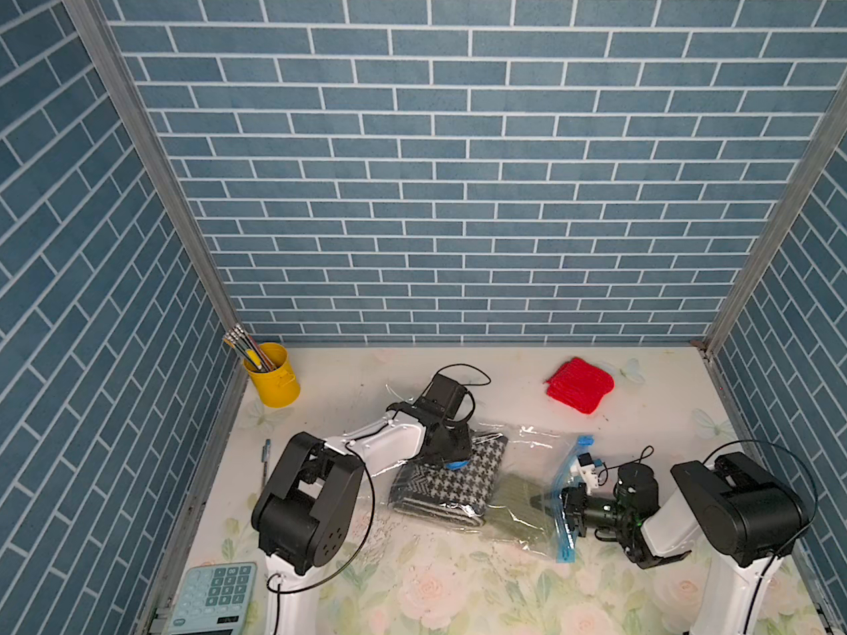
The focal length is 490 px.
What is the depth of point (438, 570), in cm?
87.6
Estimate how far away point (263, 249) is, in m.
1.05
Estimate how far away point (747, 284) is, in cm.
111.3
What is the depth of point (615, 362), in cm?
120.8
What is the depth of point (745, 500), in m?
0.55
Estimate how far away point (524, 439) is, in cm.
103.4
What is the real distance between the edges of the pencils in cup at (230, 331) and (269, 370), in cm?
10.9
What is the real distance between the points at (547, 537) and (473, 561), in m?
0.14
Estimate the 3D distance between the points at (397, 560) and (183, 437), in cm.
51.1
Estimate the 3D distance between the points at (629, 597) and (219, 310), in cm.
105.5
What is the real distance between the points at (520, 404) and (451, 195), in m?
0.47
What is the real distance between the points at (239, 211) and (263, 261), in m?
0.12
